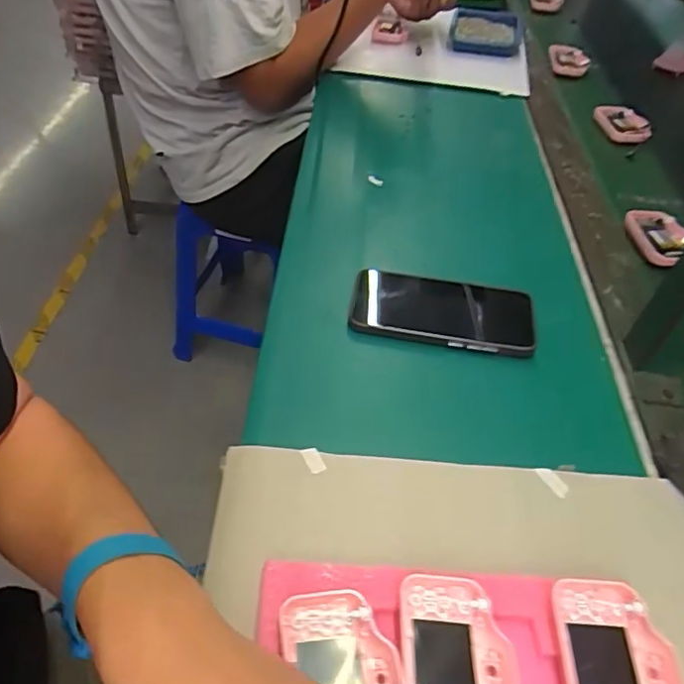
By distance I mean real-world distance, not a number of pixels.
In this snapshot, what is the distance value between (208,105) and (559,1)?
75.9 cm

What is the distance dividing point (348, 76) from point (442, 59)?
166 millimetres

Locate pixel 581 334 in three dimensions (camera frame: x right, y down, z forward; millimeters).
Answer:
(219, -7, 549)

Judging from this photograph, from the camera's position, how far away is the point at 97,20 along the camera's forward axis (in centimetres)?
124.0

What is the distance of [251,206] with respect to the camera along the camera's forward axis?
102.2cm

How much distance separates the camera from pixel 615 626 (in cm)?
34.7

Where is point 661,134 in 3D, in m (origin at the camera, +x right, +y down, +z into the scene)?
(0.576, -0.375, 1.096)

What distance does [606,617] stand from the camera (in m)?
0.350

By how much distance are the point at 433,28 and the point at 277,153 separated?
354 millimetres

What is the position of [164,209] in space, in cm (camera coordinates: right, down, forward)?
(-51.9, -38.5, 168.1)

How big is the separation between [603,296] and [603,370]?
98 millimetres

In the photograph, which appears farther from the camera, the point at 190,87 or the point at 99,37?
the point at 99,37

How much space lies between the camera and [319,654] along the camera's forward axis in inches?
12.77

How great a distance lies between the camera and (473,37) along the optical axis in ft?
3.314

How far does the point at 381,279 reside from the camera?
552mm

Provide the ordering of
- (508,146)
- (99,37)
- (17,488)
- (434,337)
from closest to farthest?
(17,488)
(434,337)
(508,146)
(99,37)

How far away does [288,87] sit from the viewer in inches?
39.43

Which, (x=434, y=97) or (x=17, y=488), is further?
(x=434, y=97)

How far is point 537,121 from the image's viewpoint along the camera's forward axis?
83.3cm

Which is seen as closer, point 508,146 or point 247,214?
point 508,146

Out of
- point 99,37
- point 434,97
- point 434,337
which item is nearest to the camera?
point 434,337

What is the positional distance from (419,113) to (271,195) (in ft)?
0.955

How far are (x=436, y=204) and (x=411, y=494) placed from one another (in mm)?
384
